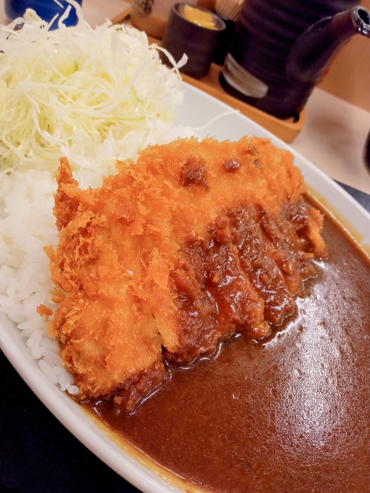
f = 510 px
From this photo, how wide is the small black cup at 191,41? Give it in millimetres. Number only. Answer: 63
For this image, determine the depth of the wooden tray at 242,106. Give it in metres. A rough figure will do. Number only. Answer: 0.47
